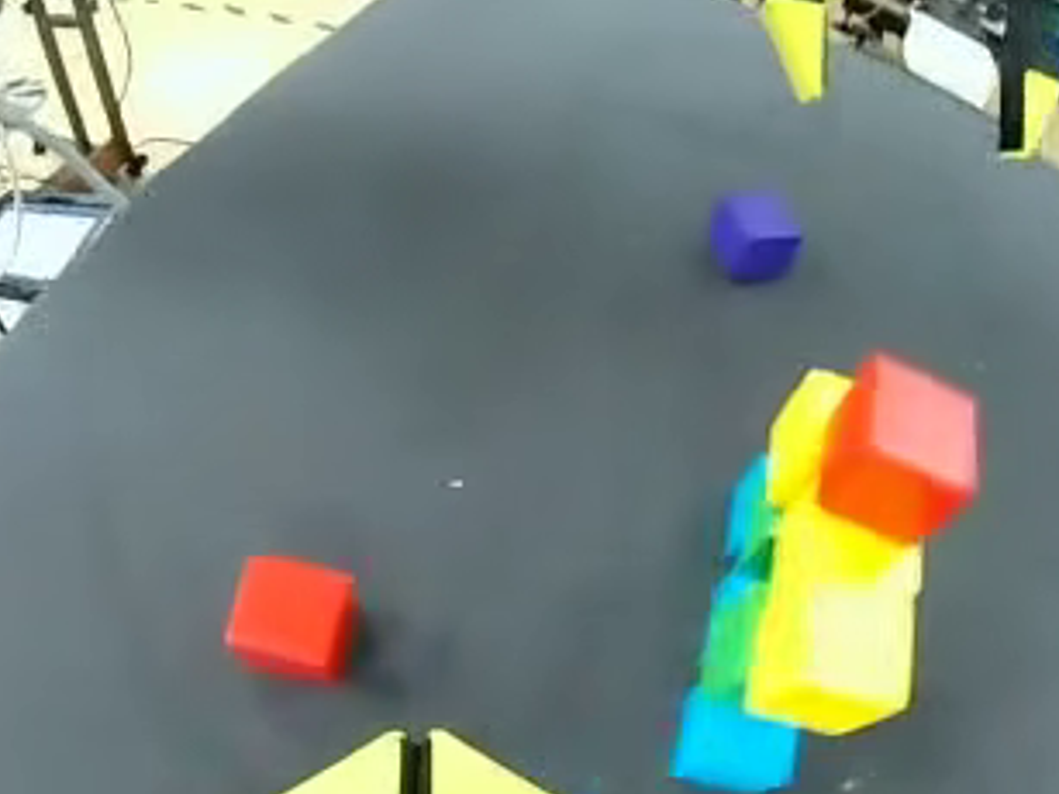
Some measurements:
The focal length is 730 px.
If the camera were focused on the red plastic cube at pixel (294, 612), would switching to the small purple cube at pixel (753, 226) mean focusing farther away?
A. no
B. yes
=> B.
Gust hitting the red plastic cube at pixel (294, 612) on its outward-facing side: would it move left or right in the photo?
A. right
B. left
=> A.
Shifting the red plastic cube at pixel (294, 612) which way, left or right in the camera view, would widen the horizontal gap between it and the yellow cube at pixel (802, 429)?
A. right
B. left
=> B.
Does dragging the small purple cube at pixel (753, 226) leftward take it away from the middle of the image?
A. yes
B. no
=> B.
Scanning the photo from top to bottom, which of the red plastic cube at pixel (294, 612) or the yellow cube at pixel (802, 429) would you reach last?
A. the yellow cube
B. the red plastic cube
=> B.
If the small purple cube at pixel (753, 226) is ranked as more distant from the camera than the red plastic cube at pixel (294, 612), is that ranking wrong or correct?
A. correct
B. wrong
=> A.
